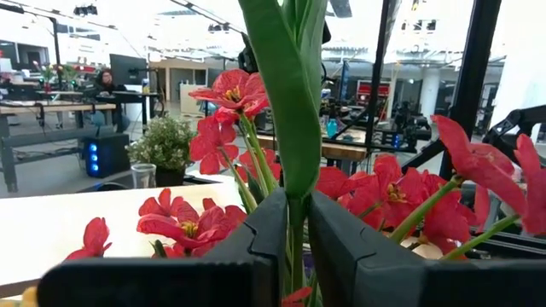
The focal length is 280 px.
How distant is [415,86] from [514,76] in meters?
1.408

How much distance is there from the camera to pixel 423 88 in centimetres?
456.2

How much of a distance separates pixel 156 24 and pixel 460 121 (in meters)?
5.324

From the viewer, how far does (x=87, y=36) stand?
4.340 meters

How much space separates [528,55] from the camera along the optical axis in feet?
13.335

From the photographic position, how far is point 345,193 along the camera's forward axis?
0.135 metres

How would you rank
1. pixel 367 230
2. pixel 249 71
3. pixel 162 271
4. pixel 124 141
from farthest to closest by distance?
pixel 124 141, pixel 249 71, pixel 367 230, pixel 162 271

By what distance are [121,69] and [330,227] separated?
4740 mm

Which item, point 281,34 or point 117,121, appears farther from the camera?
point 117,121

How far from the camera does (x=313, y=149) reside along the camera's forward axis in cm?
10.0

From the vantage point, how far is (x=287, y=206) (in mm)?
102

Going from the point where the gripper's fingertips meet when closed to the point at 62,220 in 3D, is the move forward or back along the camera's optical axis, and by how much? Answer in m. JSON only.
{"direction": "forward", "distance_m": 0.205}

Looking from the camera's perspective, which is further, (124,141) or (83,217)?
(124,141)

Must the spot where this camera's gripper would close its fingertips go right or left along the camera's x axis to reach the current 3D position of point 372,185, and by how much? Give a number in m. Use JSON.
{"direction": "right", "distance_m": 0.038}

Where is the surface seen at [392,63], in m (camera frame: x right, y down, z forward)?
(1.971, -1.549, 4.616)

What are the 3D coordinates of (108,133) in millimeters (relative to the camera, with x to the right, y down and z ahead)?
(-2129, -285, 3517)

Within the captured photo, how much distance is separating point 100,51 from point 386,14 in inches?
179.75

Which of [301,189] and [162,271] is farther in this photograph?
[301,189]

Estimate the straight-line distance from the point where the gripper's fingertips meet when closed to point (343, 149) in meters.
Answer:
1.575

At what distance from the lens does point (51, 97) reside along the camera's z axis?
319.7 centimetres

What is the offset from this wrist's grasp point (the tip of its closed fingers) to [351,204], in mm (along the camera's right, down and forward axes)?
(27, 5, 25)

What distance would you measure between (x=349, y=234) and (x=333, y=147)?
5.323ft

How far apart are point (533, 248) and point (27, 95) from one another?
425.6 cm

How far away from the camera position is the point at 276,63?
93 mm

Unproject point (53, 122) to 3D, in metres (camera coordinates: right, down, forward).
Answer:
(-2.712, -0.408, 3.344)

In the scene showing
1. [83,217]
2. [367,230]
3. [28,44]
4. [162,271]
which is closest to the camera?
[162,271]

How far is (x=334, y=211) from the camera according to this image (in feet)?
0.275
